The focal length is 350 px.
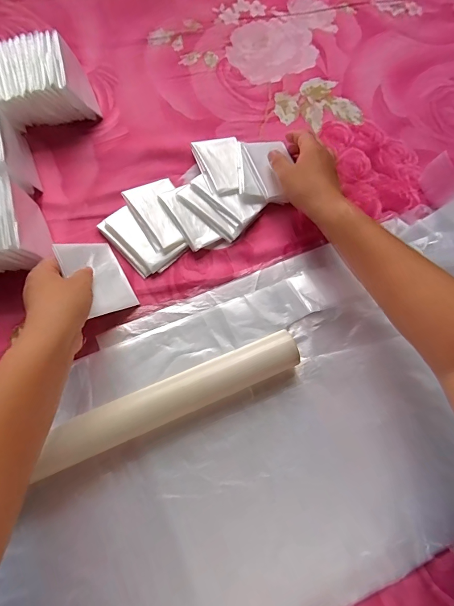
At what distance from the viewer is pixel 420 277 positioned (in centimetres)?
31.3

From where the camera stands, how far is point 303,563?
32.8cm

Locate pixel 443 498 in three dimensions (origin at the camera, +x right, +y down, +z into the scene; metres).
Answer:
(0.215, 0.194, 0.348)

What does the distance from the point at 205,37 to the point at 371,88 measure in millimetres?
253

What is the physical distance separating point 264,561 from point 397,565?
12.3 centimetres

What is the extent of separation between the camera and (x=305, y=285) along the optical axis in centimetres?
39.9

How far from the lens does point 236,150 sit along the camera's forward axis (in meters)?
0.439

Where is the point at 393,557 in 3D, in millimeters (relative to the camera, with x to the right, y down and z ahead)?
(156, 239, 329)

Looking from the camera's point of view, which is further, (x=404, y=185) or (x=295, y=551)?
(x=404, y=185)

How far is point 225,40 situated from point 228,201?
0.281 m

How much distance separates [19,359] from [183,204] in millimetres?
252

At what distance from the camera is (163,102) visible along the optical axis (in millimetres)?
478

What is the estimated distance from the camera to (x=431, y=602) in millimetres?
324

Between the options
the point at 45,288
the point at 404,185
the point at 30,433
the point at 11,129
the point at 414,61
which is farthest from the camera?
the point at 414,61

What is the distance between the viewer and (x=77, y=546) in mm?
315

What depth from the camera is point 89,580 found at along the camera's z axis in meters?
0.311

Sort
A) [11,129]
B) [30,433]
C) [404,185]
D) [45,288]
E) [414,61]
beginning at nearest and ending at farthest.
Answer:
[30,433], [45,288], [11,129], [404,185], [414,61]

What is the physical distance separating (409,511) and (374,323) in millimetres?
190

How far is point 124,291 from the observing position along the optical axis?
1.268ft

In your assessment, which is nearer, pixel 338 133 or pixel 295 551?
pixel 295 551

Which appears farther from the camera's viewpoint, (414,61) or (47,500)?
(414,61)

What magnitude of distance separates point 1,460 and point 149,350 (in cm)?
17.3

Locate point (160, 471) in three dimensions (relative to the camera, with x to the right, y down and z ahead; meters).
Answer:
(-0.064, 0.162, 0.338)
